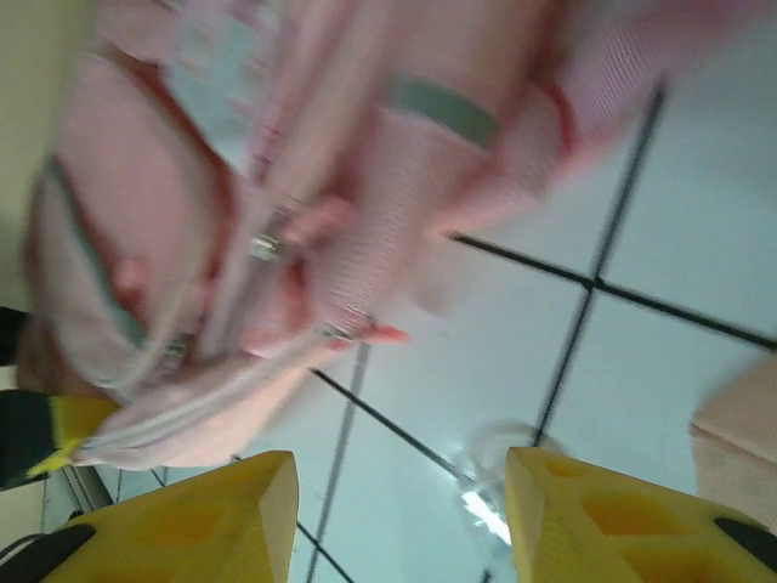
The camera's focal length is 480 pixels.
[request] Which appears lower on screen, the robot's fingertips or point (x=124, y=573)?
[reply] Point (x=124, y=573).
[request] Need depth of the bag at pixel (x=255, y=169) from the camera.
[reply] About 19.8 cm.
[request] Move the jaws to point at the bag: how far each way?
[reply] Left 5.8 cm; up 3.1 cm.
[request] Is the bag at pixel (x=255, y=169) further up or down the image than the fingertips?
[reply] Up.
